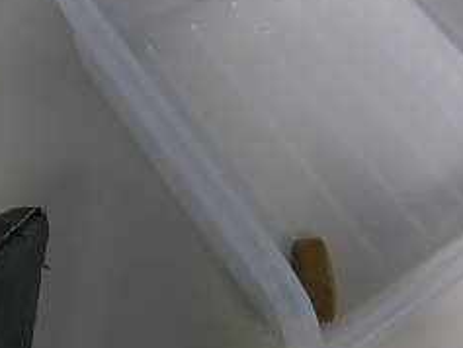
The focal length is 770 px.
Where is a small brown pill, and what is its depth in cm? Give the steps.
Location: (311, 262)
Edges: (305, 239), (325, 321)
Apparent size = √((325 − 305)² + (321 − 239)²) = 84 px
Actual size ≈ 1.9 cm
Distance from the camera = focal length × actual size / apparent size = 770 × 1.9 / 84 = 17.4 cm
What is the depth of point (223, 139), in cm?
19.2
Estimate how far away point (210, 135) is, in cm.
19.2
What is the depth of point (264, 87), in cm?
20.0
